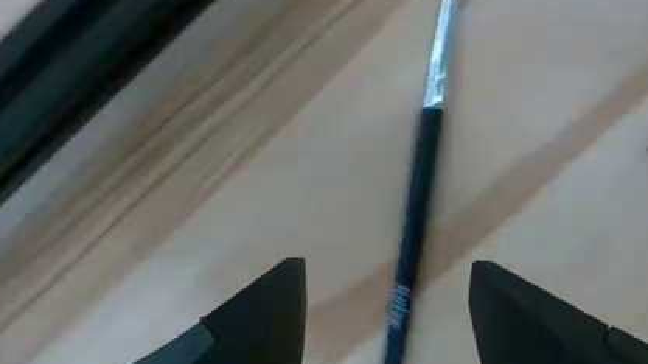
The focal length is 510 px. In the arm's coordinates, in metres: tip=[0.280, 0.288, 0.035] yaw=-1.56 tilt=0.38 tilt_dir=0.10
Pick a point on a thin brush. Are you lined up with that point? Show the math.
Thin brush: at (412, 210)
Going straight down, the gripper lands at: (393, 273)
Offset right in the image ≈ 0.004 m
Offset up in the image ≈ 0.017 m
Image right, in the arm's axes = (cos(yaw), sin(yaw)) = (cos(-1.56), sin(-1.56)) = (0.011, -1.000)
Image up, in the arm's axes = (-sin(yaw), cos(yaw)) = (1.000, 0.011)
Move = offset right · image right + offset up · image up = 0.004 · (0.011, -1.000) + 0.017 · (1.000, 0.011) = (0.017, -0.004) m
Goal = tip + move = (0.280, 0.288) + (0.017, -0.004) = (0.297, 0.284) m
Distance to move = √(0.017² + (-0.004)²) = 0.017 m
Lined up (within 0.02 m)? 0.017 < 0.02, so yes
